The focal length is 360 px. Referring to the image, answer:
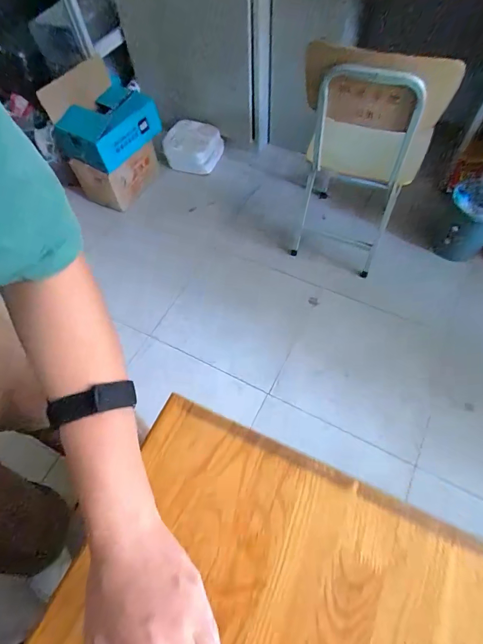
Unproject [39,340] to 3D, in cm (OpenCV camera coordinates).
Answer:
(-17.3, 1.6, 30.4)

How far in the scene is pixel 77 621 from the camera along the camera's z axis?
0.37m

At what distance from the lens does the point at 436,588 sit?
35.9 cm

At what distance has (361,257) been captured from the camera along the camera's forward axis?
1472 mm

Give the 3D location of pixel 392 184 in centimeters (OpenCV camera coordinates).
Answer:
(51.2, -46.6, 120.3)

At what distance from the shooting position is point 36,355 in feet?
1.01

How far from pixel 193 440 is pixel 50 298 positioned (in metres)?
0.24

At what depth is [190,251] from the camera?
1.76 m

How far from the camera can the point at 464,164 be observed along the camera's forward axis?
4.365 feet

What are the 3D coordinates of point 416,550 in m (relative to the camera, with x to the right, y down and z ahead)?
(0.182, 0.237, 0.370)

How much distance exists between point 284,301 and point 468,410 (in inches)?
30.72

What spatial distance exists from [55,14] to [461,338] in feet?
7.33

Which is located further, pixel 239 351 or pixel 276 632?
pixel 239 351

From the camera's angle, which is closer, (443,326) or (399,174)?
(399,174)

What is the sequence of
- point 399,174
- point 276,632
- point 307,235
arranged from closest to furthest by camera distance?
point 276,632, point 399,174, point 307,235

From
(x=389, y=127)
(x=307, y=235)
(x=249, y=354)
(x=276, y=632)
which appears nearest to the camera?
(x=276, y=632)

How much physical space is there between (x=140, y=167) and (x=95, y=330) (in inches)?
64.40

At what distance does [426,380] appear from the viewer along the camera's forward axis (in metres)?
1.24

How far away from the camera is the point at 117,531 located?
283 mm

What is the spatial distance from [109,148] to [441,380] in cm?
162.9

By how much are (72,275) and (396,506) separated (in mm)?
405

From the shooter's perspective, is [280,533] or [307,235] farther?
[307,235]

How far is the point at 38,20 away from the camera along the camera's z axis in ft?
5.77
